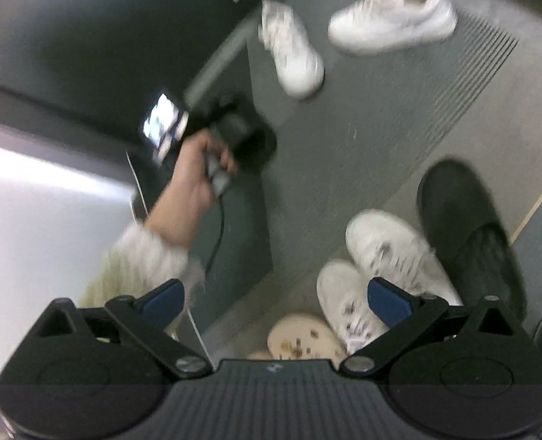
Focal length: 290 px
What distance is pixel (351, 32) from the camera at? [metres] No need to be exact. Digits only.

0.50

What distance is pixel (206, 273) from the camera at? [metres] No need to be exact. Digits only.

0.71

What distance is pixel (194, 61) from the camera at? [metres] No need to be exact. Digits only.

0.86

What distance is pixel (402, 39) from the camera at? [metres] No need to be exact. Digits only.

0.45

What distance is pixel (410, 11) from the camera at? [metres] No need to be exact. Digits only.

0.38

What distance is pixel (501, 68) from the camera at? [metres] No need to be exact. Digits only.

0.34

